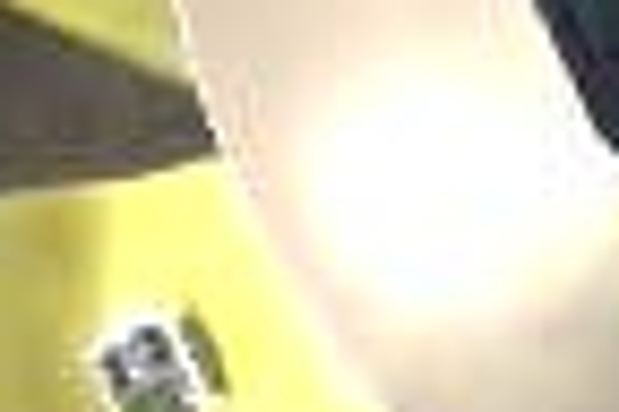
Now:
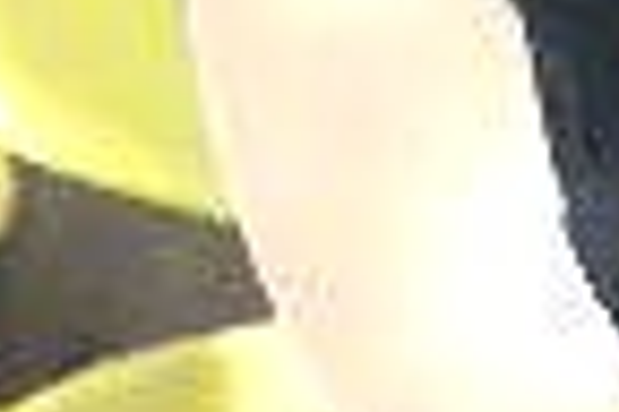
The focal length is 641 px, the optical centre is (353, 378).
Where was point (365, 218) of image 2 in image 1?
[305, 49]
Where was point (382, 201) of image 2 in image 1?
[323, 37]
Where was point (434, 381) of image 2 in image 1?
[349, 187]
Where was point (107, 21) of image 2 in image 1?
out of view
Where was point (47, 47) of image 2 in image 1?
out of view
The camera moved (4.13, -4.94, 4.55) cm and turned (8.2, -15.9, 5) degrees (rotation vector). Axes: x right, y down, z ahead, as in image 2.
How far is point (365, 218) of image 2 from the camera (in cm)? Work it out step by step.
Same point in image 1: (305, 49)
Lens distortion: too large to triangulate
Estimated depth ≈ 24.5 cm
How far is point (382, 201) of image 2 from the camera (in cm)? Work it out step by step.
Same point in image 1: (323, 37)
Lens distortion: too large to triangulate
Estimated depth ≈ 23.9 cm
